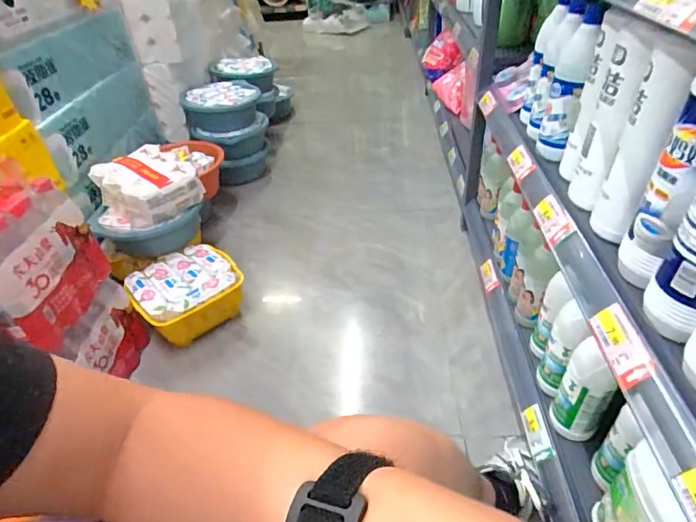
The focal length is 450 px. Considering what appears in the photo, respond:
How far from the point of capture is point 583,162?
599 millimetres

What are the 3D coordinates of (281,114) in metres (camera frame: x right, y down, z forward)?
(-0.273, -0.602, 1.851)

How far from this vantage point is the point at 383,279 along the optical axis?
121.2cm

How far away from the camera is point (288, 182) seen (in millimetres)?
1567

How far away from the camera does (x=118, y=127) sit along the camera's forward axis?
1.238 metres

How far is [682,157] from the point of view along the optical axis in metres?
0.410

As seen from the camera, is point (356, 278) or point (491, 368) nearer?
point (491, 368)

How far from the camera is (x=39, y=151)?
961 millimetres

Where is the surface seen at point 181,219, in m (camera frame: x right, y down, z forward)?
(-0.407, -0.101, 1.098)

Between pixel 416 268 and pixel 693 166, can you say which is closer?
pixel 693 166

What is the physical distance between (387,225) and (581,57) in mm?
857

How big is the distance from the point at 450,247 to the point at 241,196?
2.449 feet

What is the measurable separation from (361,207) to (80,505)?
4.260ft

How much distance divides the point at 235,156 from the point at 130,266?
1.576 feet

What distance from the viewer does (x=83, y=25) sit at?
1.116 m

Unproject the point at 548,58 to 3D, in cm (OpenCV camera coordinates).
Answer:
(31.4, -31.8, 70.4)

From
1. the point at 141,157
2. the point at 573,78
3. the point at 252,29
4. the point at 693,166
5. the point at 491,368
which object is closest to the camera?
the point at 693,166

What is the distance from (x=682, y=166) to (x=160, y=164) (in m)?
0.979

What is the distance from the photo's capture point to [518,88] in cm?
87.5

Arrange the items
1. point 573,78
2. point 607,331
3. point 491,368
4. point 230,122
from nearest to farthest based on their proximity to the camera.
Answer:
point 607,331
point 573,78
point 491,368
point 230,122

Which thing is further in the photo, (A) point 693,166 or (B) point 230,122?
(B) point 230,122

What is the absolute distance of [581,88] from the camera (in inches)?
24.98

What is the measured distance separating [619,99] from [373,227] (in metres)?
0.938
